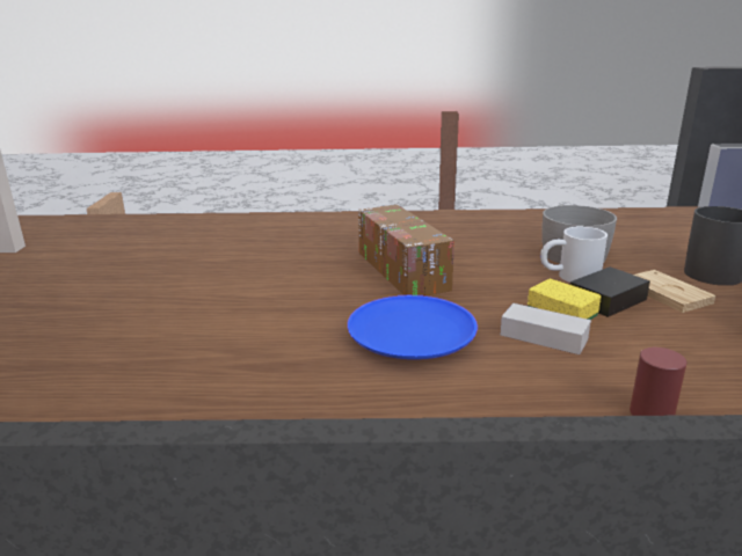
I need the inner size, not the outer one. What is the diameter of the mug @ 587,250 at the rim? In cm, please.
6.5

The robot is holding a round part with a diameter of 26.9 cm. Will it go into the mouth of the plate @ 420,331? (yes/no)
no

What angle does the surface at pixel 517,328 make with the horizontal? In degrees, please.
90

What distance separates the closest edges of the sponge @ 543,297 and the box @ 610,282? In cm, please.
0.6

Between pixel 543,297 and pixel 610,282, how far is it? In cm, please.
12.6

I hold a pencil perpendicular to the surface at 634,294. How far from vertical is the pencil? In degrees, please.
89

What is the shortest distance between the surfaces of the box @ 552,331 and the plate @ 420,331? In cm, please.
3.6

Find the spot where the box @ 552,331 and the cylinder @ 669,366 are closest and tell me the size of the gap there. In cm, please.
11.9

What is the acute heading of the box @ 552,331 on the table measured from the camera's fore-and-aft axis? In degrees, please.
59

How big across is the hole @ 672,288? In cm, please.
3.6

